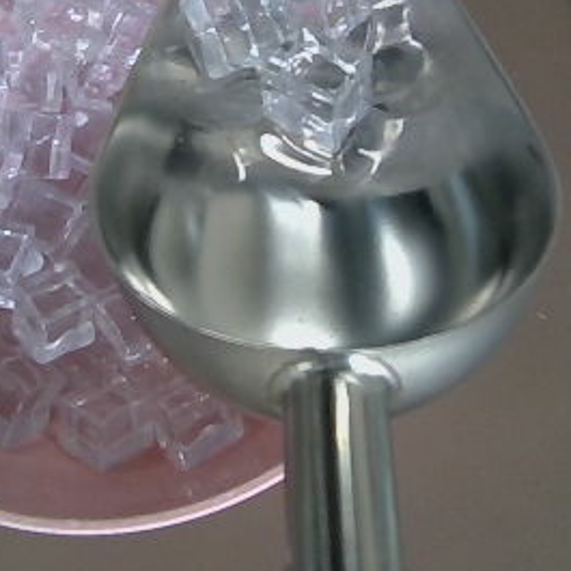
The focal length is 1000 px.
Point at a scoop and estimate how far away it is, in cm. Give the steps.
Position in the image: (326, 294)
Edge pixels: (195, 377), (556, 207)
Apparent span = √((556 − 195)² + (377 − 207)²) = 399 px
True span ≈ 6.3 cm
Depth = focal length × true span / apparent span = 1000 × 6.3 / 399 = 15.8 cm
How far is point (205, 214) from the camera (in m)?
0.160
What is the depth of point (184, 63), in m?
0.186
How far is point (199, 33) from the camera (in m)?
0.189
